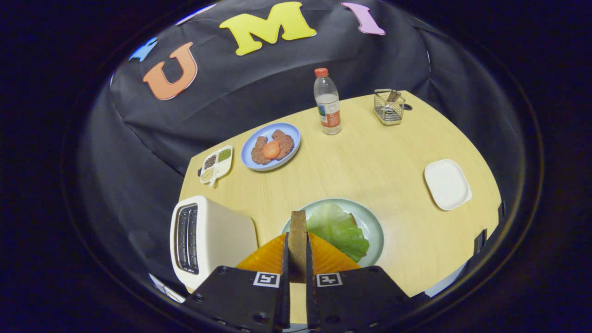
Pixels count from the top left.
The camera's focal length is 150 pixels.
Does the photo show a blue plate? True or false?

True

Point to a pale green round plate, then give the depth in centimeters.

<375, 229>, 24.2 centimetres

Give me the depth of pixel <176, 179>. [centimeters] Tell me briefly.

Somewhere near 71.2 centimetres.

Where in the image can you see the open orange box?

I can't find the open orange box in this picture.

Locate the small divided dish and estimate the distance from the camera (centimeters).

<216, 163>, 51.3 centimetres

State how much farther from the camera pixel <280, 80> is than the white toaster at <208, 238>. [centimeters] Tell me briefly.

Approximately 38.8 centimetres.

